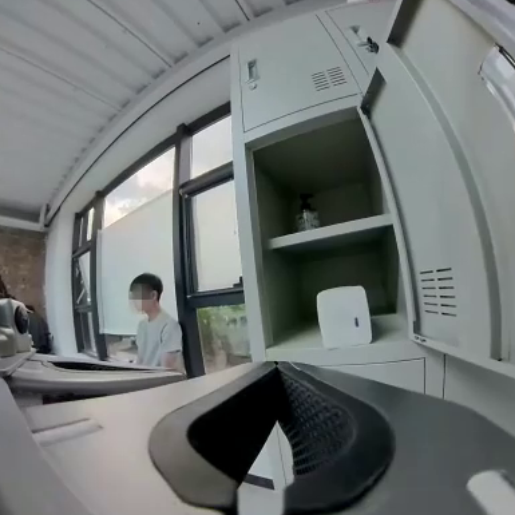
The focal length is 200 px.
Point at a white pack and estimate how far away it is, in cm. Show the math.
Pixel: (344, 313)
Edge pixels: (318, 322), (369, 313)
Size in the image = √((369 − 318)² + (322 − 313)²) = 52 px
Actual size ≈ 8.0 cm
Distance = focal length × actual size / size in the image = 200 × 8.0 / 52 = 30.8 cm
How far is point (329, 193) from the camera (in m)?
0.691
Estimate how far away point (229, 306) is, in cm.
129.6
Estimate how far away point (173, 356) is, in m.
1.100
